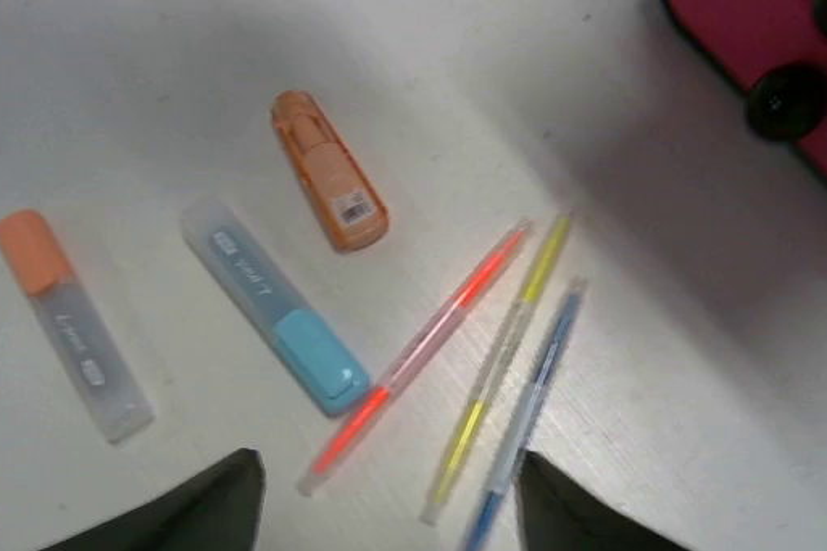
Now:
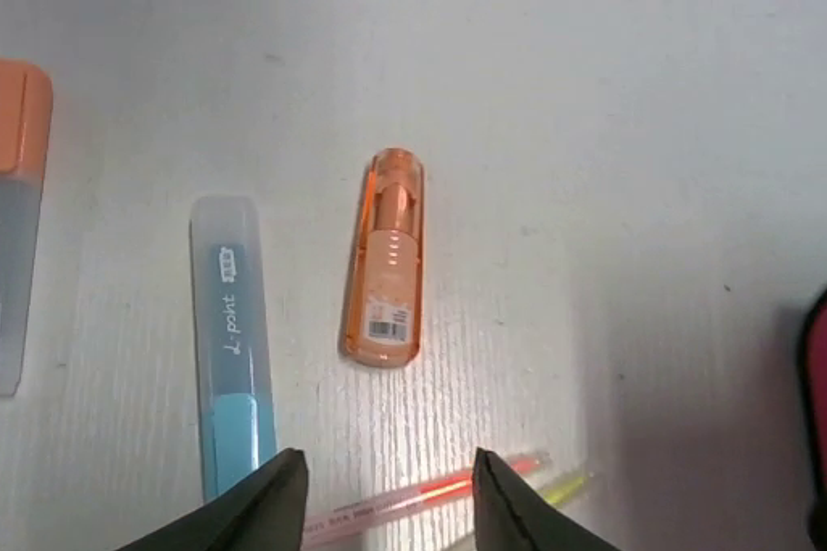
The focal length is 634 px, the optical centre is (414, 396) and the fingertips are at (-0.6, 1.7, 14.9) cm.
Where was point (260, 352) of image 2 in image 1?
[284, 282]
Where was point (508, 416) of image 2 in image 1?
[484, 214]
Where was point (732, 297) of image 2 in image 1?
[594, 20]
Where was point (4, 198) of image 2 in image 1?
[63, 300]
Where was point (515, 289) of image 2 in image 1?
[428, 129]
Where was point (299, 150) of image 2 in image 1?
[220, 145]
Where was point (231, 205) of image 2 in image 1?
[200, 204]
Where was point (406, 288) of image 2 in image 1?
[350, 176]
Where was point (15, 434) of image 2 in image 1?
[171, 440]
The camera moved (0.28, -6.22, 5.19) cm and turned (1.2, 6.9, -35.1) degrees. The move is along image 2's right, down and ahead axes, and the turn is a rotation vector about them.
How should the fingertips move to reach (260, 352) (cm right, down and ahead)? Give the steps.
Match in image 1: (284, 282)
Lens distortion: small
Without the rotation = (284, 282) rotated by (-1.2, -6.9, 35.1) degrees = (296, 214)
Shift in y = 214 - 352 = -138 px
Pixels from centre = 214 - 396 = -182 px
Depth = (focal length * move down - pixels from centre * move ahead) / shift = (634 * (-6.22) - (-182) * 5.19) / (-138) = (-3943.48 - (-944.58)) / (-138) = -2998.9 / (-138) = 21.7 cm
Right of the camera = (x - centre x) * depth / focal length = (260 - 414) * 21.7 / 634 = -5.3 cm
Down from the camera = (y - centre y) * depth / focal length = (352 - 396) * 21.7 / 634 = -1.5 cm
From the fingertips = (right, down, depth) - fingertips = (-5.3, -1.5, 21.7) - (-0.6, 1.7, 14.9) = (-4.7, -3.2, 6.8) cm
Is that point where the fingertips would close? no
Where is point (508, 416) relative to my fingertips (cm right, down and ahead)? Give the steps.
Match in image 1: (484, 214)
Lens distortion: small
Without the rotation = (484, 214) rotated by (-1.2, -6.9, 35.1) degrees = (498, 280)
Shift in y = 280 - 416 = -136 px
Pixels from centre = 280 - 396 = -116 px
Depth = (focal length * move down - pixels from centre * move ahead) / shift = (634 * (-6.22) - (-116) * 5.19) / (-136) = (-3943.48 - (-602.04)) / (-136) = -3341.44 / (-136) = 24.6 cm
Right of the camera = (x - centre x) * depth / focal length = (508 - 414) * 24.6 / 634 = 3.6 cm
Down from the camera = (y - centre y) * depth / focal length = (416 - 396) * 24.6 / 634 = 0.8 cm
From the fingertips = (right, down, depth) - fingertips = (3.6, 0.8, 24.6) - (-0.6, 1.7, 14.9) = (4.2, -0.9, 9.7) cm
Is that point where the fingertips would close? no
